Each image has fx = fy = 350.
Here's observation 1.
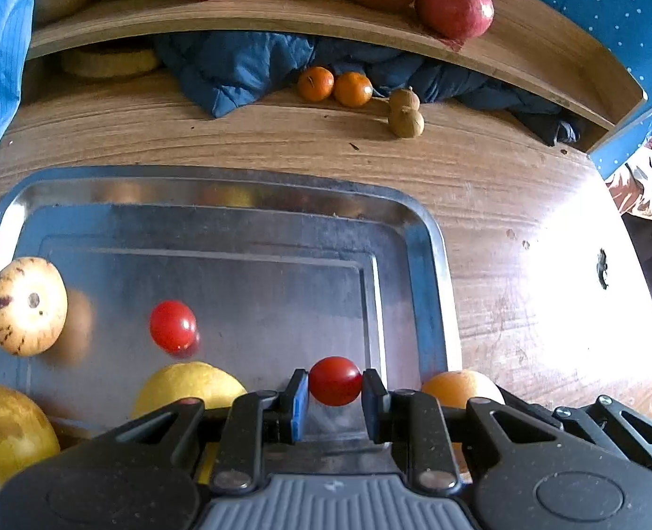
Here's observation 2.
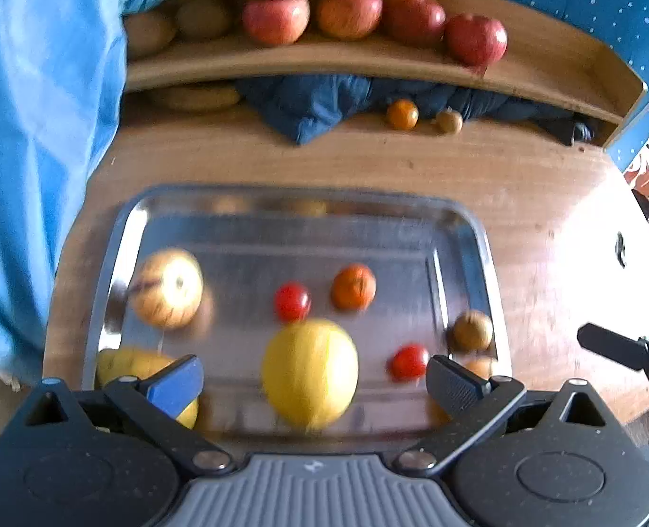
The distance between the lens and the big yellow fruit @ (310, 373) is 18.0 centimetres.
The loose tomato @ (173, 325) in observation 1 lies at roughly 15.4 centimetres from the camera.
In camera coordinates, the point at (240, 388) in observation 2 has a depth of 21.8 centimetres.
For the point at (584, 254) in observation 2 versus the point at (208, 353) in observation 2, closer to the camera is the point at (208, 353) in observation 2.
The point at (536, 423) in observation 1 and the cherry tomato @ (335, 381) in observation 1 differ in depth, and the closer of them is the point at (536, 423) in observation 1.
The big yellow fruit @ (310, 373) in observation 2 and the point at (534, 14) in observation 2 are 49.0 centimetres apart.
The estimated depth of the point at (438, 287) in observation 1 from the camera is 20.2 centimetres.
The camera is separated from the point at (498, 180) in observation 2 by 32.7 centimetres.
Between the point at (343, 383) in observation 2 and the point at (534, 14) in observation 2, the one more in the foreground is the point at (343, 383) in observation 2.
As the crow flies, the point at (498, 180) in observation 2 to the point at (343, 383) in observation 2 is 27.0 centimetres.
